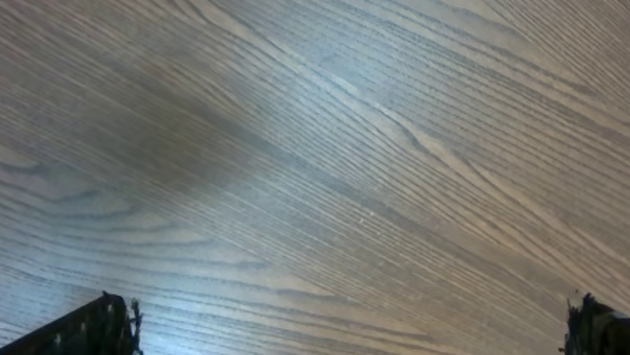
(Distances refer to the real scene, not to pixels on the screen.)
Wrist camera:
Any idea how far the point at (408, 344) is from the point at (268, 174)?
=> 21.3cm.
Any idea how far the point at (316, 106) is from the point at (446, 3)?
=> 14.1cm.
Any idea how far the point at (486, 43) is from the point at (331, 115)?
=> 15.1cm.
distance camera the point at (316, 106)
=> 37.3cm.
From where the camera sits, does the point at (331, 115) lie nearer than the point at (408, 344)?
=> Yep.
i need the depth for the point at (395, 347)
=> 43.4cm.
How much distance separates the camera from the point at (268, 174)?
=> 37.8cm.
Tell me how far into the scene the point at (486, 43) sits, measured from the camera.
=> 38.6cm.
